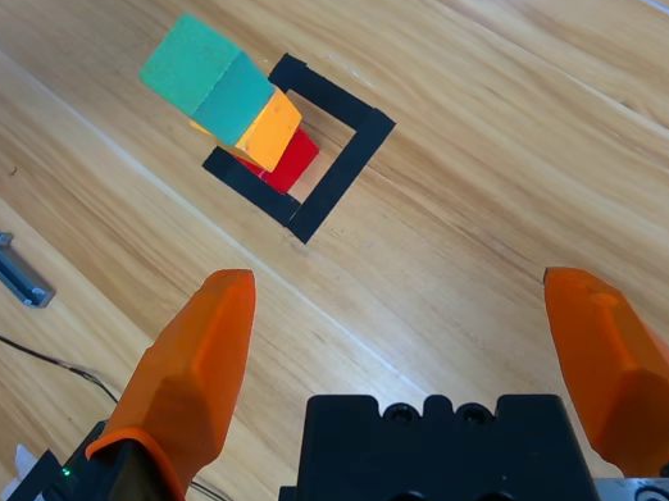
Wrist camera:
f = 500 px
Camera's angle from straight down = 19°
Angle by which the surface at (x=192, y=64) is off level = 0°
